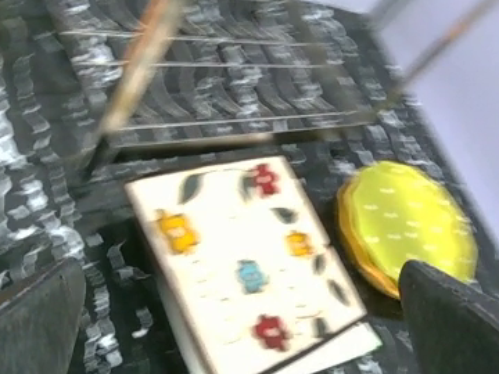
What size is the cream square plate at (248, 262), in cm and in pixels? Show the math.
True size ≈ 20.8 cm
Edge pixels: (200, 168), (296, 360)
Size in pixels = √((296 − 200)² + (360 − 168)²) = 215 px
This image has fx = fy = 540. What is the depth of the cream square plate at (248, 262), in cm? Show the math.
Depth = focal length × true size ÷ size in pixels = 540 × 20.8 ÷ 215 = 52.2 cm
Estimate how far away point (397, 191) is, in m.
0.734
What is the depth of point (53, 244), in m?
0.474
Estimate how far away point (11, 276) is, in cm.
44.2
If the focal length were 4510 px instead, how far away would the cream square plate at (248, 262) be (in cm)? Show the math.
Depth = focal length × true size ÷ size in pixels = 4510 × 20.8 ÷ 215 = 436.3 cm
